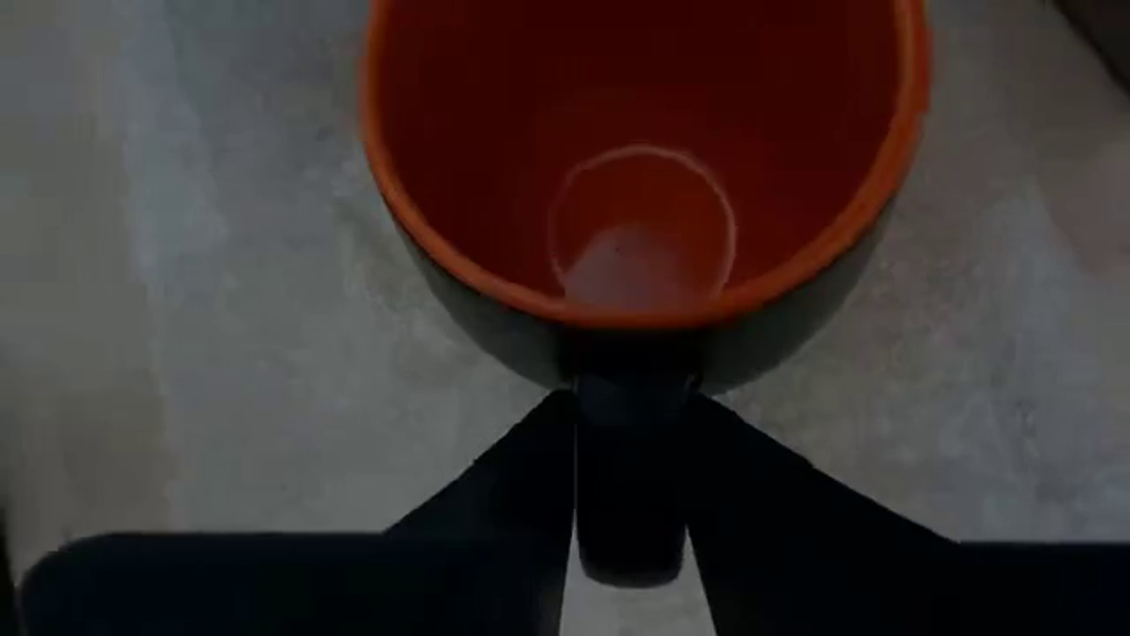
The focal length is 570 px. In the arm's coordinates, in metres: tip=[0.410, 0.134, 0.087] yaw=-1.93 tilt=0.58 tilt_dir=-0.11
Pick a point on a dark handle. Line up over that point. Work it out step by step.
Dark handle: at (631, 467)
Where the gripper would land: (622, 417)
Offset right in the image: about 0.003 m
Offset up in the image: about -0.008 m
Image right, in the arm's axes = (cos(yaw), sin(yaw)) = (cos(-1.93), sin(-1.93)) = (-0.352, -0.936)
Image up, in the arm's axes = (-sin(yaw), cos(yaw)) = (0.936, -0.352)
Move = offset right * image right + offset up * image up = 0.003 * (-0.352, -0.936) + (-0.008) * (0.936, -0.352) = (-0.009, 0.000) m
Target = tip + move = (0.410, 0.134) + (-0.009, 0.000) = (0.401, 0.134) m
Length of the move = sqrt((-0.009)^2 + 0.000^2) = 0.009 m
Lined up already (within 0.02 m)? 0.009 < 0.02, so yes
